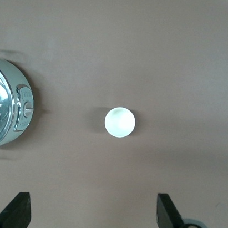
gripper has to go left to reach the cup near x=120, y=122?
No.
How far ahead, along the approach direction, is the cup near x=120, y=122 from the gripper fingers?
Approx. 40.1 cm.
